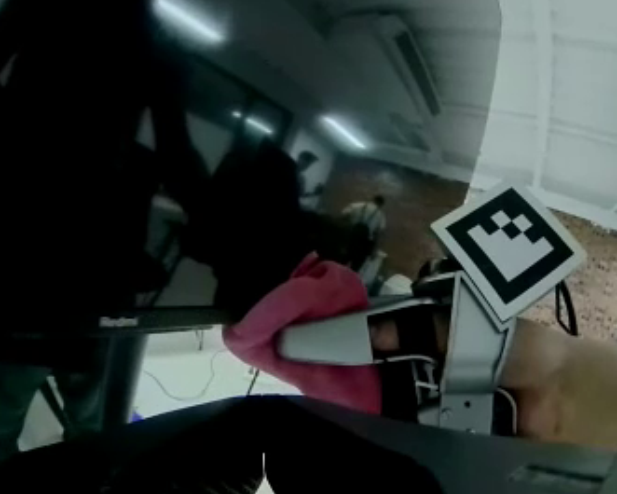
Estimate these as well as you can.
Is the camera more than 0.9 meters away from the spot at (211, 390)?
Answer:
yes
How far apart, point to point, are the spot at (476, 327) and the spot at (233, 377), in m?
Answer:
1.72
Find the distance between the spot at (308, 390) and the camera. In m, please.
Answer:
0.18
Quick one: how much further out is the spot at (233, 377) than the spot at (466, 291), in m?
Answer:
1.45
Depth to the spot at (476, 327), please. In m, please.
Answer:
0.13
What's the camera's distance to the spot at (215, 349), in m?
Answer:
1.79
